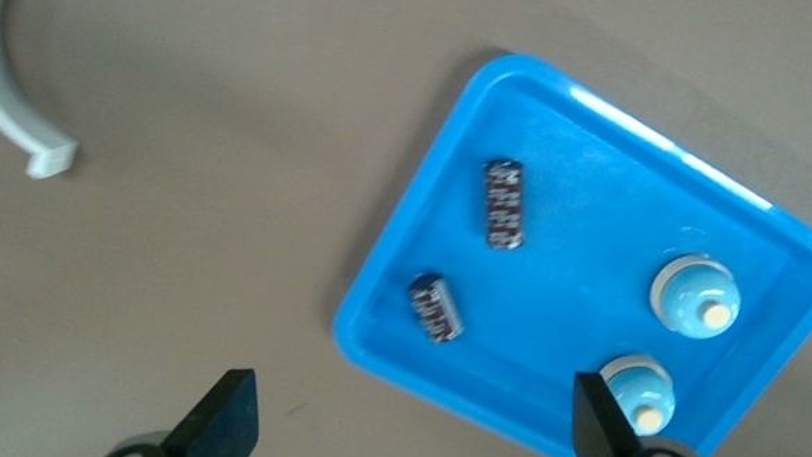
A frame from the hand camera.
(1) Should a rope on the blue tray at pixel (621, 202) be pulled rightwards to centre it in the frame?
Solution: No
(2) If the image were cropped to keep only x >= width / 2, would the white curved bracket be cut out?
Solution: Yes
